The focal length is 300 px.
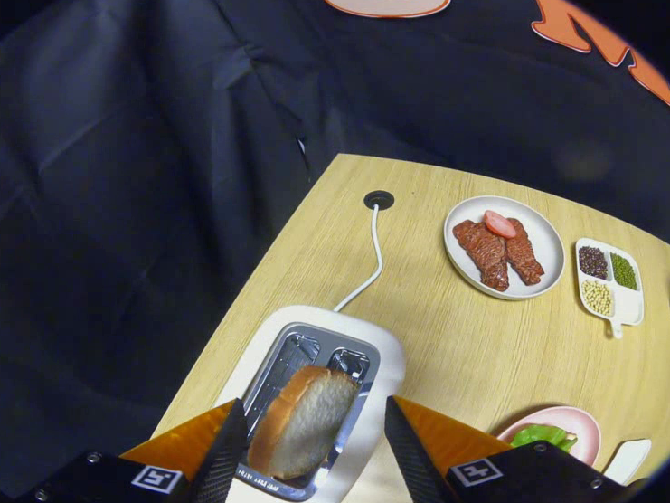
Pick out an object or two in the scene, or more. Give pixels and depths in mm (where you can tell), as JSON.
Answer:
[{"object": "white toaster", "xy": [386, 352], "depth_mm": 203}, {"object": "wooden table", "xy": [495, 361], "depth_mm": 325}, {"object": "white plate", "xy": [544, 243], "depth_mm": 409}, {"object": "pink plate", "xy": [585, 422]}]

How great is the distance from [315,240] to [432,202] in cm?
23.3

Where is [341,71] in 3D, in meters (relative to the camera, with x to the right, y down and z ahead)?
(0.027, -0.541, 0.636)

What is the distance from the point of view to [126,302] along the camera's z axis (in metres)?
0.601

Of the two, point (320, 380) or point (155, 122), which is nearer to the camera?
point (320, 380)

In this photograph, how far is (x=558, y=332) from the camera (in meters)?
0.323

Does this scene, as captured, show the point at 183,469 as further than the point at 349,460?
No

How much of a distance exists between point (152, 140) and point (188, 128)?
0.359 ft

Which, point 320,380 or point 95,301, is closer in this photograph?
point 320,380

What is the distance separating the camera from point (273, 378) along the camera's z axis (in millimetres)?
210

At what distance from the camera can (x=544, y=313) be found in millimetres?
348

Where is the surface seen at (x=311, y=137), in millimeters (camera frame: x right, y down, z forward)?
(-66, -403, 853)

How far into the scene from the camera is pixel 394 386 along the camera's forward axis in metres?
0.187

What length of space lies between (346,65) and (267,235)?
0.663 m

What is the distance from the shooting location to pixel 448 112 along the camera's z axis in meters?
0.577

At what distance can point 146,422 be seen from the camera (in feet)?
1.843

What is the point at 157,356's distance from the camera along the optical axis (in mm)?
675

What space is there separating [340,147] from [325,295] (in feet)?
2.121
